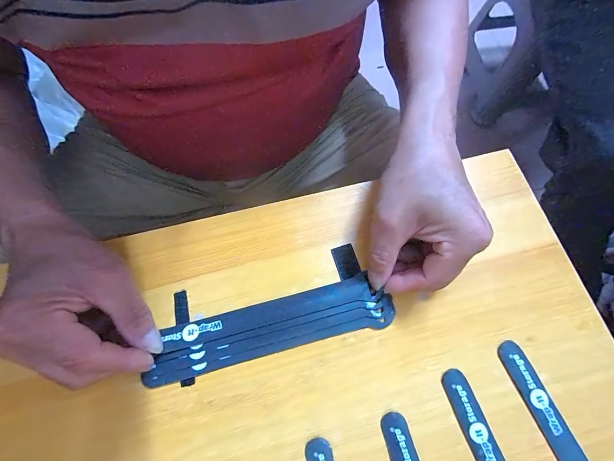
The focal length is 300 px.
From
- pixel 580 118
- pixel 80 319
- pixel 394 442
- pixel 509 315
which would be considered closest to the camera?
pixel 80 319

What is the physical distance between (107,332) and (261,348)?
0.354ft

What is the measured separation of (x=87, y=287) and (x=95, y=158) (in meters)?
0.219

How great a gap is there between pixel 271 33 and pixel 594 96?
2.156 ft

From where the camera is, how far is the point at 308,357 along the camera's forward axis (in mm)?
239

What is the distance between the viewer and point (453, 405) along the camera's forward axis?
0.744 feet

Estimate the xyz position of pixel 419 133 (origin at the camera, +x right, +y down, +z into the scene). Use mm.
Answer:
(82, -71, 222)

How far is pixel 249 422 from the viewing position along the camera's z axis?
8.79 inches

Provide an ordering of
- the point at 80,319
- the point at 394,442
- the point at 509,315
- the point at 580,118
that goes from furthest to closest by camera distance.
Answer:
the point at 580,118 → the point at 509,315 → the point at 394,442 → the point at 80,319

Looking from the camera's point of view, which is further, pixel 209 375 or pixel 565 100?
pixel 565 100

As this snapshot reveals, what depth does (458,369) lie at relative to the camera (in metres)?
0.234

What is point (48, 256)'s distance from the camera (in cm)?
19.8

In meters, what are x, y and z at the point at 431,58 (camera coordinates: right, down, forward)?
(0.104, -0.144, 0.254)

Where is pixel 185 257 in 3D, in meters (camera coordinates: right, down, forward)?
(-0.106, 0.023, 0.263)

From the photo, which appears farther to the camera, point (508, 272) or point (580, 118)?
point (580, 118)

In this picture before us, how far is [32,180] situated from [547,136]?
894 millimetres

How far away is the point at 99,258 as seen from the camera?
0.212m

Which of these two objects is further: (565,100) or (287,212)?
(565,100)

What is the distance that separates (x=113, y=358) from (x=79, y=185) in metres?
0.237

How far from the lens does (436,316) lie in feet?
0.833

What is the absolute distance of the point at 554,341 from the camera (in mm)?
246

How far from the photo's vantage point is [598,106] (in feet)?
1.800

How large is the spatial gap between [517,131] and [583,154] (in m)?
0.188
